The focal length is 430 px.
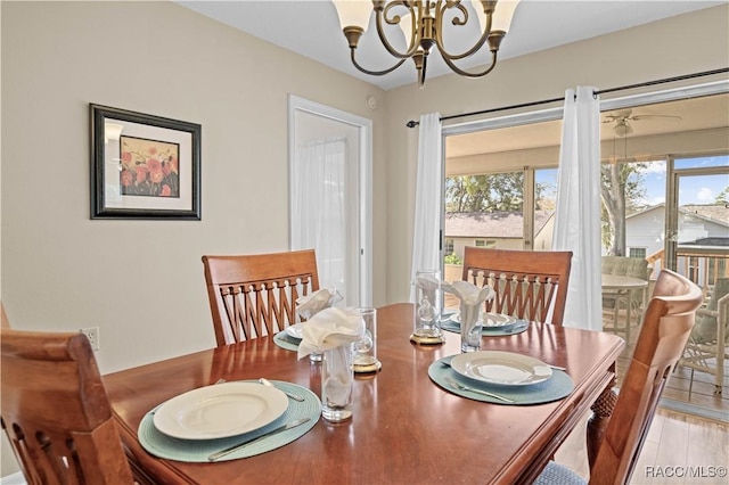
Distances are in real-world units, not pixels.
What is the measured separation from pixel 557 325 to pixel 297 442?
139 cm

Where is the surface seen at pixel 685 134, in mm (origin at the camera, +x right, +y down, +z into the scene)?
(1951, -655, 2588)

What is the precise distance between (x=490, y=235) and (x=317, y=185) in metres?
1.69

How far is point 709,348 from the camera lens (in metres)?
2.60

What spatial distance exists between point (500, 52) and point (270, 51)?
1.62 metres

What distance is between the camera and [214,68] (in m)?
2.58

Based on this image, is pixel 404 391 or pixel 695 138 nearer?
pixel 404 391

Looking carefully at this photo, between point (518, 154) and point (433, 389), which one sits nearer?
point (433, 389)

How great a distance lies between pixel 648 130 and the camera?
271 cm

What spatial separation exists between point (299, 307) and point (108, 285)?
1390 millimetres

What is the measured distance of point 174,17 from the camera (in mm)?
2381

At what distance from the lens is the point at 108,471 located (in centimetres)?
52

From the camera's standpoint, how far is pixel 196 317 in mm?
2537

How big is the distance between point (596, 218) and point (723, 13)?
128 cm

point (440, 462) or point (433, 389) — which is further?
point (433, 389)

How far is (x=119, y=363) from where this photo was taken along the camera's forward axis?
7.11 ft

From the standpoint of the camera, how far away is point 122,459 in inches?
21.3

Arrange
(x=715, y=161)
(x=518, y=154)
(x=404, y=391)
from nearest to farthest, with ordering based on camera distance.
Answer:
1. (x=404, y=391)
2. (x=715, y=161)
3. (x=518, y=154)

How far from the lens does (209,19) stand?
254cm

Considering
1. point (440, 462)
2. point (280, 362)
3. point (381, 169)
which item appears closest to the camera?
point (440, 462)

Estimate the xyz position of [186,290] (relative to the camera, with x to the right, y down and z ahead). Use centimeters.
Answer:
(-104, 28, 247)

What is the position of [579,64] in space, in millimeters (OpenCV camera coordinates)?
(1436, -1192, 2844)

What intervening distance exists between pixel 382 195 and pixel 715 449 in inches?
110
